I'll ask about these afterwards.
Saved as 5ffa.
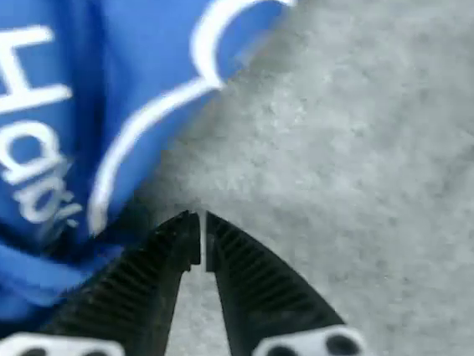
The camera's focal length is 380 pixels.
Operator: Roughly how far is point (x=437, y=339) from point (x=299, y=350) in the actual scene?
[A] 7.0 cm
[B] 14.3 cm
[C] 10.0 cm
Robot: B
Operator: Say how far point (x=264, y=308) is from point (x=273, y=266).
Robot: 1.6 cm
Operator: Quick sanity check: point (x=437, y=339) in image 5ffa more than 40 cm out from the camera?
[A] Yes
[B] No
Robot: B
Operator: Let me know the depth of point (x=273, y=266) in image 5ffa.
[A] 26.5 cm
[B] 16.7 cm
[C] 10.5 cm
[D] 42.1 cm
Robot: C
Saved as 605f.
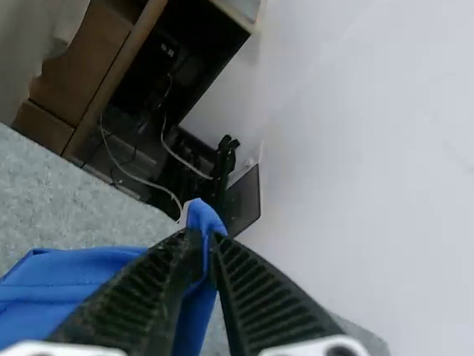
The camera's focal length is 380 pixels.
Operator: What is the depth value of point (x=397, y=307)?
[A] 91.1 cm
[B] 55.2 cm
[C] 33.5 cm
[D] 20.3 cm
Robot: B
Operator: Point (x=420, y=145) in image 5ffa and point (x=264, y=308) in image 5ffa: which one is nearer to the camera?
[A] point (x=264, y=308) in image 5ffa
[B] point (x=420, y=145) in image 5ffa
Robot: A
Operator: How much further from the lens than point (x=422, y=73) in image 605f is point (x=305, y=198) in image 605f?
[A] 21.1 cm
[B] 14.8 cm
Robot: B
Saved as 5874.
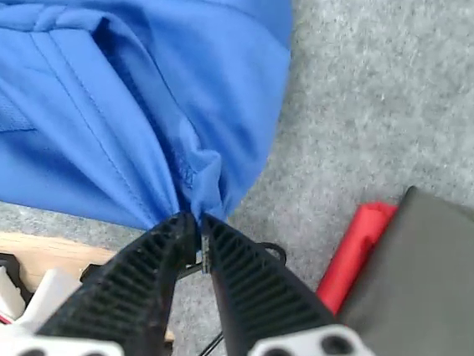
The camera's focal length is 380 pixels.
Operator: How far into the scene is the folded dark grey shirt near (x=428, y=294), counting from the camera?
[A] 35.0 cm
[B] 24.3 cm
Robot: B
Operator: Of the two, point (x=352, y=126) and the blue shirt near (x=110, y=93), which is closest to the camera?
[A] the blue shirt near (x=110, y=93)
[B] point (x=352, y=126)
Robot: A
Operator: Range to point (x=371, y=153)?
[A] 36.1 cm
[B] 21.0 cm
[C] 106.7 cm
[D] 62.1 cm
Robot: B
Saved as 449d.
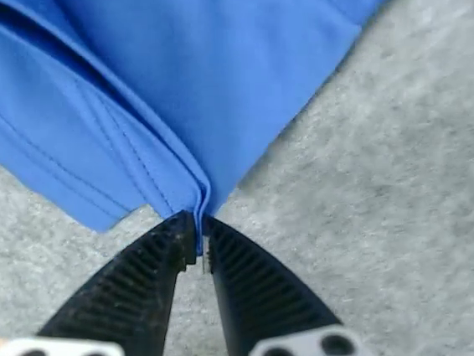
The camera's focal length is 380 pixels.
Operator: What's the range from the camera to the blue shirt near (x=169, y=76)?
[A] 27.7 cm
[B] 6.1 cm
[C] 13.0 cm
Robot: C
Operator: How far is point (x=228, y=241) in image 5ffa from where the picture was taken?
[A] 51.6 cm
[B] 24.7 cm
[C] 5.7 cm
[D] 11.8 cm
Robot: D
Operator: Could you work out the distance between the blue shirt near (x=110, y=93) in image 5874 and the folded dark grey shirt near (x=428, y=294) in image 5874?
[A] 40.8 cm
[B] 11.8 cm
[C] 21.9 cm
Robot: C
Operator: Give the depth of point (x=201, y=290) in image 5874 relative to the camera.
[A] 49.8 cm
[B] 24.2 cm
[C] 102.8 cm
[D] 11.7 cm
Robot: B
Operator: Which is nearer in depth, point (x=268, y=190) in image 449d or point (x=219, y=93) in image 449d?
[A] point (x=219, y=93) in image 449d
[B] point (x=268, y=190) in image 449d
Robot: A
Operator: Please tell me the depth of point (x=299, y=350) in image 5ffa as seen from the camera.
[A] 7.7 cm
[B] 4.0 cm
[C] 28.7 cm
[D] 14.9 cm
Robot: A
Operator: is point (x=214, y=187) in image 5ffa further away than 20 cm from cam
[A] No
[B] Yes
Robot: A
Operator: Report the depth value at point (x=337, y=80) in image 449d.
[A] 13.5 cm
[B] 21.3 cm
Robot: A
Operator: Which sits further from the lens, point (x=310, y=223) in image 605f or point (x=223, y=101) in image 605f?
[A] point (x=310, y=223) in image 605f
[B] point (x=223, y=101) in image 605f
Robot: B
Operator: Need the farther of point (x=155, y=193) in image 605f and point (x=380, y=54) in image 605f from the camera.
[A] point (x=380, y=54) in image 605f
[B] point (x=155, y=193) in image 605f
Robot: B
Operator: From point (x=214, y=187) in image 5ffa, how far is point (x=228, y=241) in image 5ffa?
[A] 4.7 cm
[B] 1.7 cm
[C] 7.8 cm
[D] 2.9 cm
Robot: D
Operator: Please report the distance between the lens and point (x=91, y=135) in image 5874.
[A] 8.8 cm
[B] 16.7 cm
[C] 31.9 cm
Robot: B
